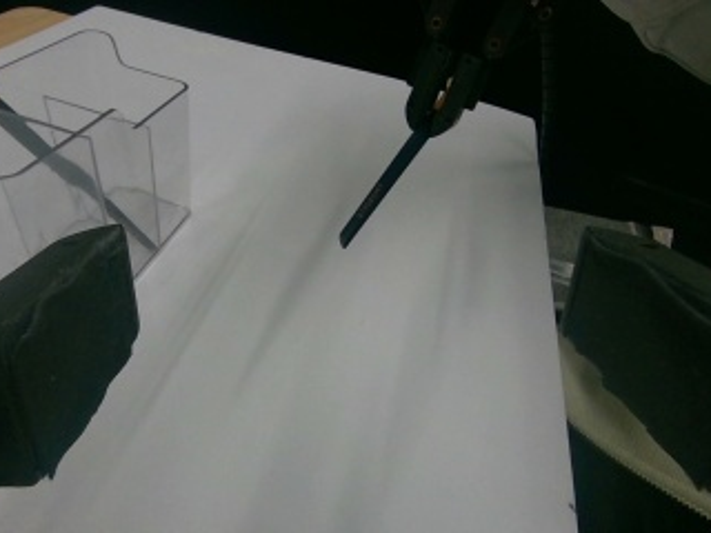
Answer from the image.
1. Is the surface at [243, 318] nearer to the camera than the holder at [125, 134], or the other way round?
the holder at [125, 134]
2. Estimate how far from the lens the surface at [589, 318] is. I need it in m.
about 0.087 m
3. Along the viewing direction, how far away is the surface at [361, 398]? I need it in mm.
about 237 mm
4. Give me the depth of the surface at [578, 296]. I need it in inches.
about 3.5 in
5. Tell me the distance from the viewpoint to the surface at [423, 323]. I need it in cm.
about 28.2 cm
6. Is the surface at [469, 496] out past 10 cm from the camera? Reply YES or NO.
YES
